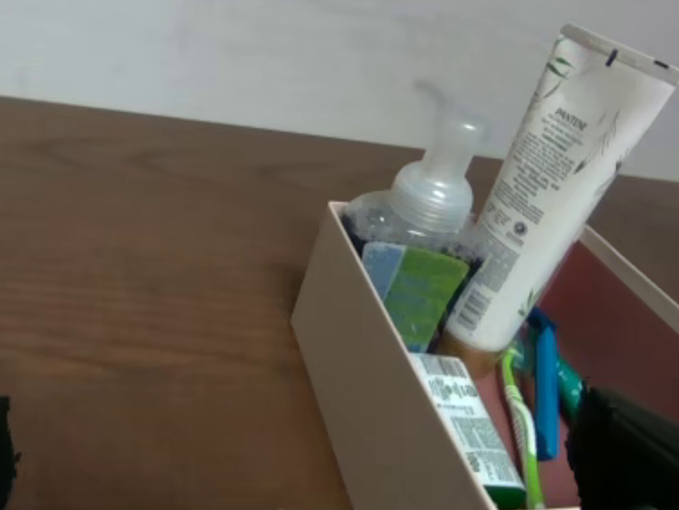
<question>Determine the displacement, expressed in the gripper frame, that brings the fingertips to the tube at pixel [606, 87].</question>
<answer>Approximately 16.1 cm to the right, 0.2 cm up and 21.3 cm forward.</answer>
